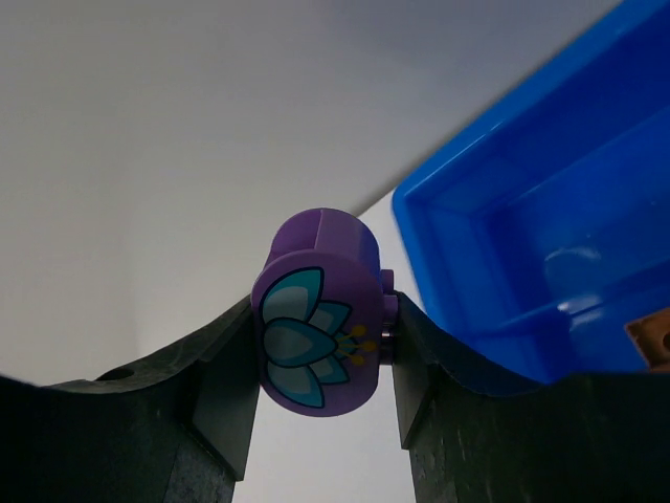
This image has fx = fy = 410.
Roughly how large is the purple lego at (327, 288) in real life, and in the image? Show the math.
Real size ~ 6.5 cm
Edges: (294, 410), (349, 214)
Size in pixels = sqrt((349 - 294)**2 + (410 - 214)**2) = 204 px
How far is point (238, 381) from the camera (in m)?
0.105
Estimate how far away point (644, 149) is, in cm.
21.4
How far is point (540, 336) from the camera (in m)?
0.244
